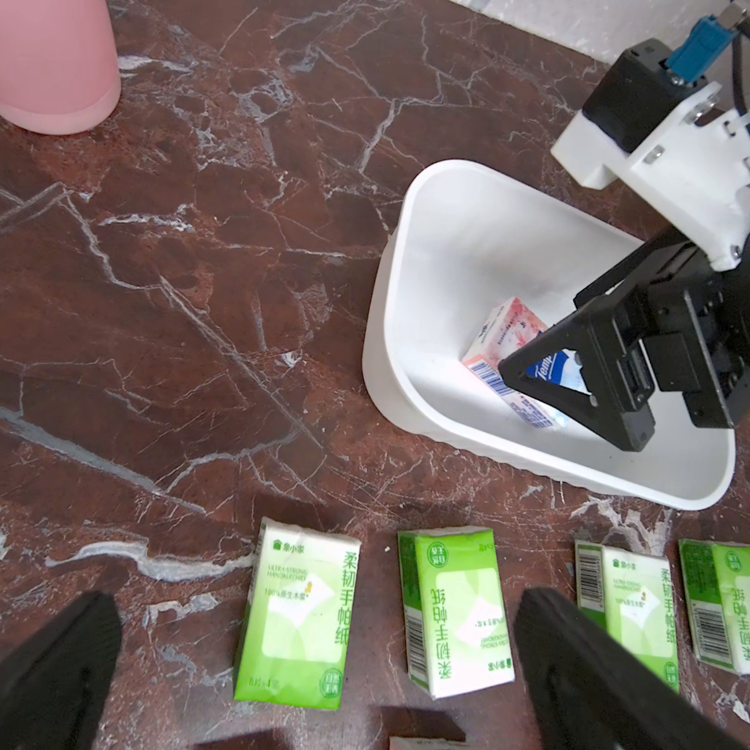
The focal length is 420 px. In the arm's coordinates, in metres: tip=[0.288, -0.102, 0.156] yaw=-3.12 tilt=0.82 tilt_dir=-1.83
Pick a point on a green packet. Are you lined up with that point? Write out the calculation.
Green packet: at (291, 652)
Where the gripper would land if lowered straight down: (240, 555)
Gap right in the image ≈ 0.022 m
Gap up in the image ≈ -0.038 m
Image right, in the arm's axes = (cos(yaw), sin(yaw)) = (cos(-3.12), sin(-3.12)) = (-1.000, -0.022)
Image up, in the arm's axes = (-sin(yaw), cos(yaw)) = (0.022, -1.000)
Move = gap right · image right + gap up · image up = 0.022 · (-1.000, -0.022) + (-0.038) · (0.022, -1.000) = (-0.023, 0.038) m
Goal = tip + move = (0.288, -0.102) + (-0.023, 0.038) = (0.265, -0.064) m
Length of the move = √((-0.023)² + 0.038²) = 0.044 m
Lined up (within 0.02 m)? 0.044 ≥ 0.02, so no
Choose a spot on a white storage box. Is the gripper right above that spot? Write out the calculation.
White storage box: at (487, 240)
Where the gripper would land if lowered straight down: (240, 555)
Gap right in the image ≈ 0.162 m
Gap up in the image ≈ 0.196 m
Image right, in the arm's axes = (cos(yaw), sin(yaw)) = (cos(-3.12), sin(-3.12)) = (-1.000, -0.022)
Image up, in the arm's axes = (-sin(yaw), cos(yaw)) = (0.022, -1.000)
Move = gap right · image right + gap up · image up = 0.162 · (-1.000, -0.022) + 0.196 · (0.022, -1.000) = (-0.158, -0.200) m
Goal = tip + move = (0.288, -0.102) + (-0.158, -0.200) = (0.130, -0.302) m
Length of the move = √((-0.158)² + (-0.200)²) = 0.255 m
Lined up (within 0.02 m)? 0.255 ≥ 0.02, so no
